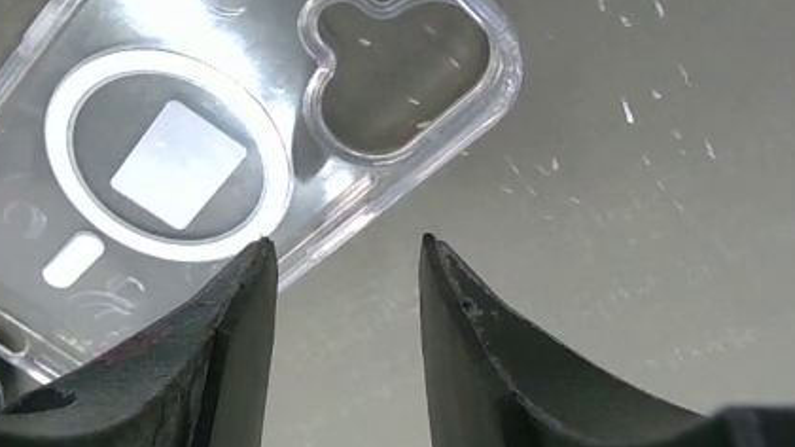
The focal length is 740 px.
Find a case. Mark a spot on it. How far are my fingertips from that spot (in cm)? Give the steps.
Where the fingertips would meet: at (348, 255), depth ≈ 14.9 cm
Case: at (264, 53), depth ≈ 15.0 cm
Forward = object depth - fingertip depth = 15.0 - 14.9 = 0.1 cm
Right of the fingertips ≈ -1.7 cm
Down from the fingertips ≈ -4.0 cm
Straight-line distance = √(forward² + right² + down²) = √(0.1² + (-1.7)² + (-4.0)²) = 4.3 cm
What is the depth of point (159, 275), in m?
0.184
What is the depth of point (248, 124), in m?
0.159
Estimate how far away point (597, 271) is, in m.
0.172
